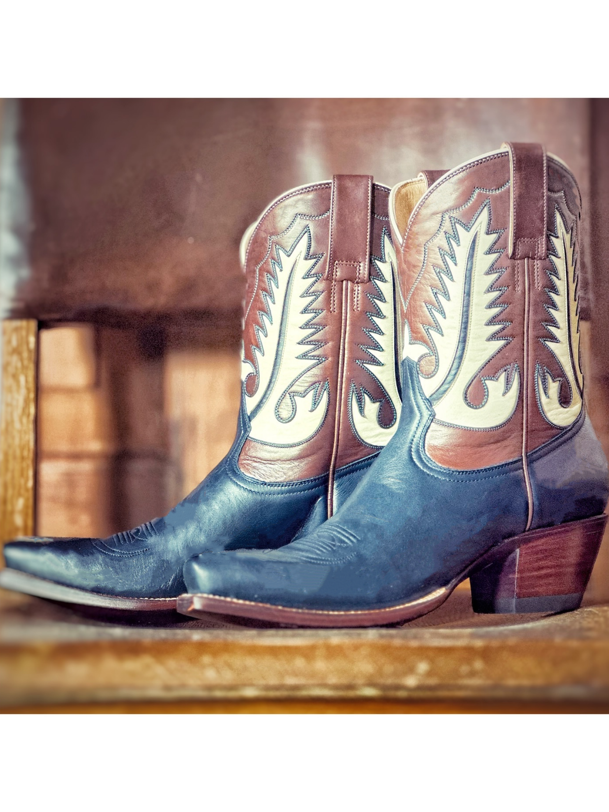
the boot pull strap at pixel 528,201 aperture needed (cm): 2.2
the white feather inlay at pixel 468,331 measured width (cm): 6.2
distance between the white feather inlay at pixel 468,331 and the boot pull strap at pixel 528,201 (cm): 8.7
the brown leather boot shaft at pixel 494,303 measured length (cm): 19.1
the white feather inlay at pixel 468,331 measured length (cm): 13.7
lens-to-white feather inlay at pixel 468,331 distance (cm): 71.1
